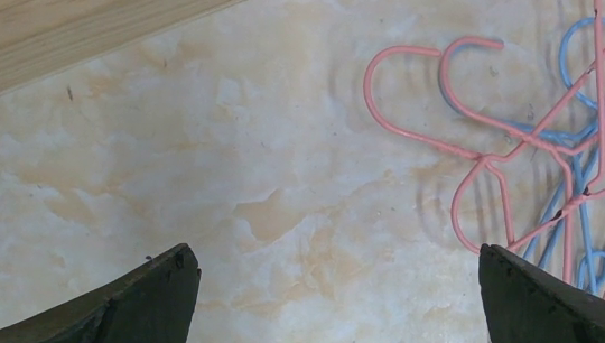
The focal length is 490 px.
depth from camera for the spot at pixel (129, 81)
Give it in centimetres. 29.5 centimetres
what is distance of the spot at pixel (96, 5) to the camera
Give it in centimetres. 24.5 centimetres
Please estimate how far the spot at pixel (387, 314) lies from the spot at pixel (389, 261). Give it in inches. 1.3 inches
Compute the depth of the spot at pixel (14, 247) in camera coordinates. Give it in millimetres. 281 millimetres
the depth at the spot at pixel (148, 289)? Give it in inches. 4.4 inches
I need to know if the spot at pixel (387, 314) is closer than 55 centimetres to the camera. Yes
